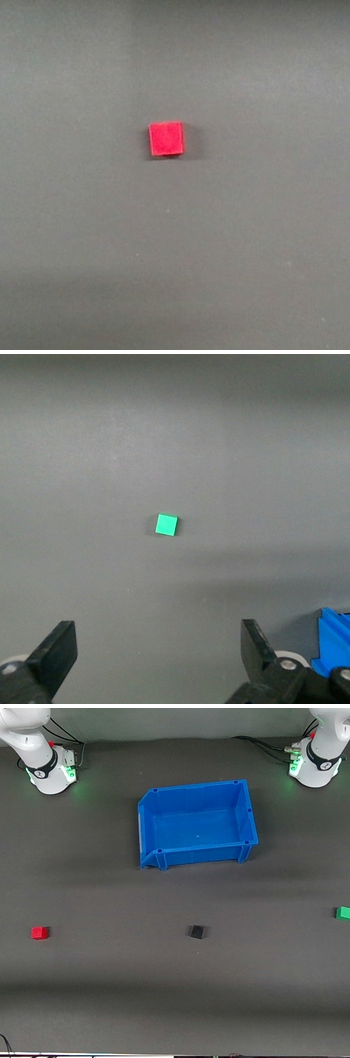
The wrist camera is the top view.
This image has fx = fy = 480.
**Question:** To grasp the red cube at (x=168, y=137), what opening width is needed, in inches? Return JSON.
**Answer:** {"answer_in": 1.7}

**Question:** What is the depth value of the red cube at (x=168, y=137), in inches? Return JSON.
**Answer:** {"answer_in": 22.3}

